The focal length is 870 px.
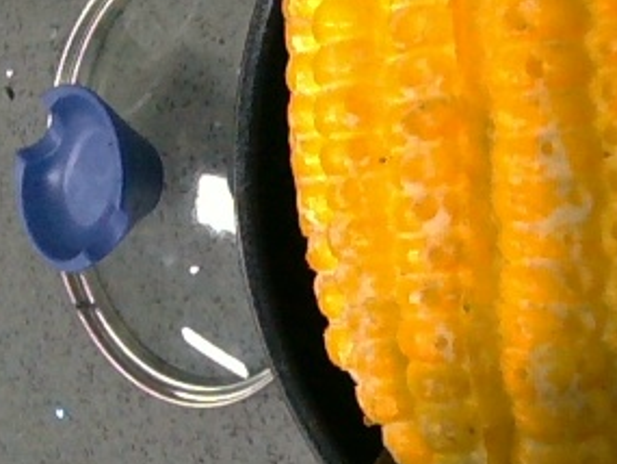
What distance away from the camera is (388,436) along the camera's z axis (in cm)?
7.8

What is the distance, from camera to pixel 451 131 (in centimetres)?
7.0

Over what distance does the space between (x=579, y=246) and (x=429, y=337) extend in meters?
0.01

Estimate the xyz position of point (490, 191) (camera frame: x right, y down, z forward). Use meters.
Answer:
(0.015, -0.003, 0.070)

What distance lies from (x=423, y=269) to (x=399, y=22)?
0.02 metres

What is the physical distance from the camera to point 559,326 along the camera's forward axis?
6.8 centimetres

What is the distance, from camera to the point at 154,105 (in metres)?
0.34

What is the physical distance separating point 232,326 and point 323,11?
0.25 meters

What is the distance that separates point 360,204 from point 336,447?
0.12 metres

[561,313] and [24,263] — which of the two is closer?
[561,313]

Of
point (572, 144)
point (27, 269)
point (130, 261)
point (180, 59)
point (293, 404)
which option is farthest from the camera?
point (27, 269)

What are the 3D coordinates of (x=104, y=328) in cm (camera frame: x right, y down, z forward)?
(-7.9, 3.8, 36.1)

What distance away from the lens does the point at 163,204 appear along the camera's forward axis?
33.8cm

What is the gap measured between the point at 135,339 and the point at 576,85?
0.30m

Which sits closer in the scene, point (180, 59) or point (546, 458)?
point (546, 458)

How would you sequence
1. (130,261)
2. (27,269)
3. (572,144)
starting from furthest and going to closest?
(27,269) > (130,261) > (572,144)

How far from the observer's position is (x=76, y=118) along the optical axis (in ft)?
0.95

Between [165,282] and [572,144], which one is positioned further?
[165,282]

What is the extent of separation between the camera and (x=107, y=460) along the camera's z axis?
0.37 m

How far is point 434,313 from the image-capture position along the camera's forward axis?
0.234ft

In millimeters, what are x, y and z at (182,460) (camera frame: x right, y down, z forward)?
(-46, 86, 336)

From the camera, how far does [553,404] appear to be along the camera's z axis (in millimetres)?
69
